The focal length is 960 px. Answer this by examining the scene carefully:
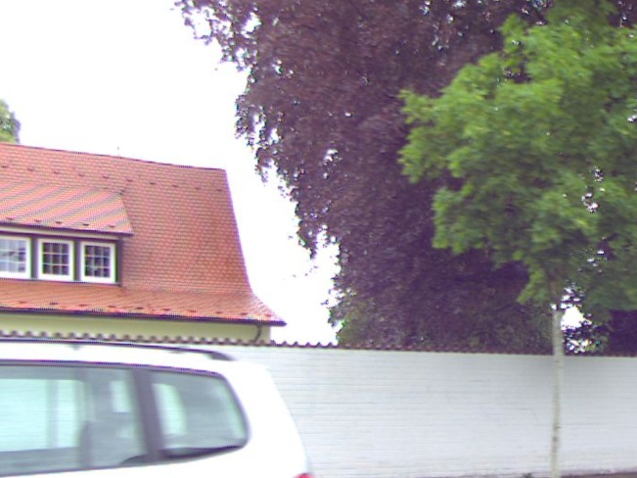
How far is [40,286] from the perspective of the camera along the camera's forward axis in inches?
1079

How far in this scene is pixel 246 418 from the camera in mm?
4848

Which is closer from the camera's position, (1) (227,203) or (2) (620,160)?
(2) (620,160)

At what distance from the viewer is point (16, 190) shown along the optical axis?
30.3 m

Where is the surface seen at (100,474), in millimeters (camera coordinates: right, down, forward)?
(-980, 1028, 4473)

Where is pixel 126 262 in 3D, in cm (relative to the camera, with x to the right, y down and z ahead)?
(-560, 77, 3007)

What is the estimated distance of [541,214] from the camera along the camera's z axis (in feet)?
29.6

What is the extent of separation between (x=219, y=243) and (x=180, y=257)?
1.49m

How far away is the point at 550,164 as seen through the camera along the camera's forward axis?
9411mm

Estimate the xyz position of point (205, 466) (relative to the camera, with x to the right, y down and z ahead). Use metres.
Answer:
(-0.54, 1.05, 4.66)

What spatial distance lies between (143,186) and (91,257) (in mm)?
3954

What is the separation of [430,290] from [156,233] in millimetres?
16754

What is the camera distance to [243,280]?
31014mm

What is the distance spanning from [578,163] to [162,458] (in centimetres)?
755

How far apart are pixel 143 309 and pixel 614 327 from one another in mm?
14845

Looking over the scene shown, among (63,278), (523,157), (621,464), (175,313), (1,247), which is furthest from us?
(1,247)

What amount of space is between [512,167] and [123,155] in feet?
82.7

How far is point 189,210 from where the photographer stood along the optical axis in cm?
3247

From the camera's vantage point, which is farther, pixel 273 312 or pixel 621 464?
pixel 273 312

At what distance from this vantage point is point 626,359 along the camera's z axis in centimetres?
1585

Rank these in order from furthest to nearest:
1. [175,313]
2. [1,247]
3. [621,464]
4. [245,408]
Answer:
[1,247] > [175,313] > [621,464] > [245,408]

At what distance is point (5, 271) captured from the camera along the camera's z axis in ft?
93.6

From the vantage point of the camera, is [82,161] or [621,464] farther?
[82,161]
